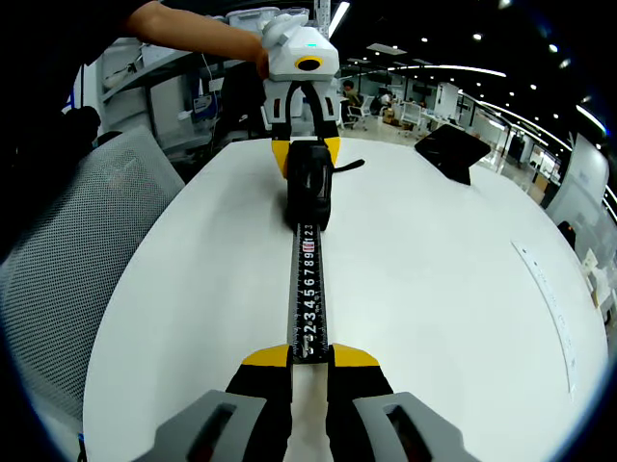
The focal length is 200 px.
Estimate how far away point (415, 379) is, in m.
0.112
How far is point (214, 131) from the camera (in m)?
0.870
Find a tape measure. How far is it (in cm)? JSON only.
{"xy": [309, 346], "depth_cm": 12.0}
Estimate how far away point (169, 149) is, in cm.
99.3
